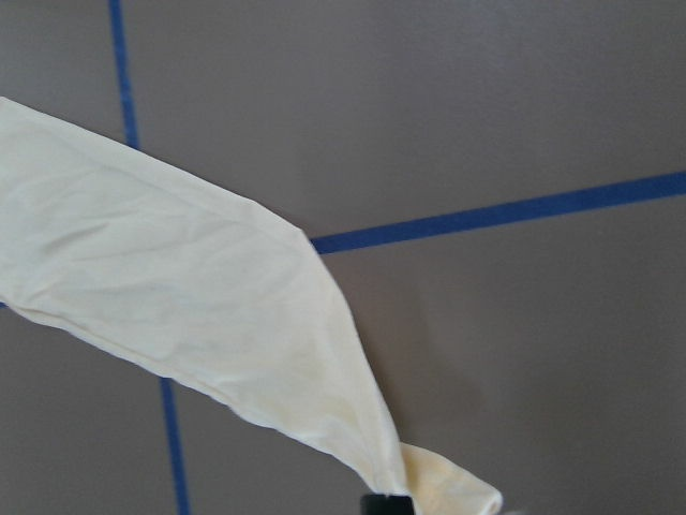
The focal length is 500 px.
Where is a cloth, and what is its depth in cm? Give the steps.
Location: (161, 267)
Edge pixels: (205, 393), (289, 224)
Size in the image = √((289 - 205)² + (393 - 224)²) = 189 px
True size ≈ 11.5 cm
Distance from the camera = focal length · true size / size in the image = 500 · 11.5 / 189 = 30.4 cm
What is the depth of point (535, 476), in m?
0.240
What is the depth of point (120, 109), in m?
0.324
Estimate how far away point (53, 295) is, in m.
0.337
